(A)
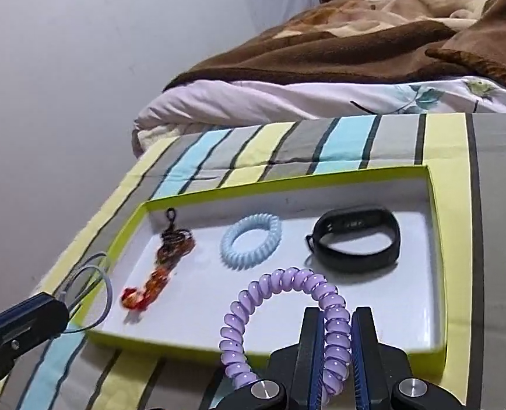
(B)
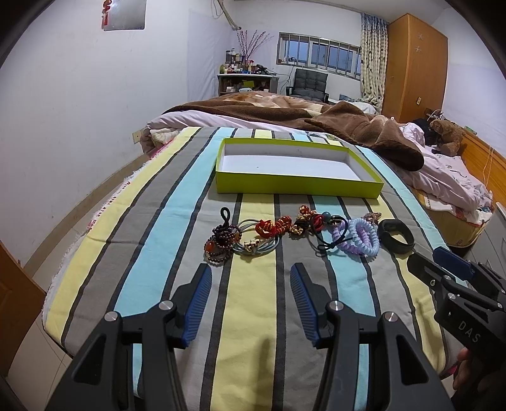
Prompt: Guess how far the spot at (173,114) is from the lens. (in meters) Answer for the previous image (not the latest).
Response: 0.765

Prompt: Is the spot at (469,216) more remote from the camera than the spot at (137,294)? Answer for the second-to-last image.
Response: nope

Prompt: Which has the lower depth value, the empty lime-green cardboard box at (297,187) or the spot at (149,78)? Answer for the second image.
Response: empty lime-green cardboard box at (297,187)

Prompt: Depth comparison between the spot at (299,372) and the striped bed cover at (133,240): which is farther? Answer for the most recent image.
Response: striped bed cover at (133,240)

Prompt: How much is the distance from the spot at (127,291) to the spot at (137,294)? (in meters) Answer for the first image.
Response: 0.010

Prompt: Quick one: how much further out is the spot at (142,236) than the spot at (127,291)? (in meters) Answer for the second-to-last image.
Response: 0.073

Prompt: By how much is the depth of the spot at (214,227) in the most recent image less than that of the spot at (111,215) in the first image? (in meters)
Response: 0.224

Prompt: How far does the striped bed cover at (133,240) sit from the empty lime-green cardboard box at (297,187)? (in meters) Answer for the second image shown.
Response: 0.229

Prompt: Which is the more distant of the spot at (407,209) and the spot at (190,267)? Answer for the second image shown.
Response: spot at (407,209)

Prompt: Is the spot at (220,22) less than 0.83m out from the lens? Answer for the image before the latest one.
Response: nope

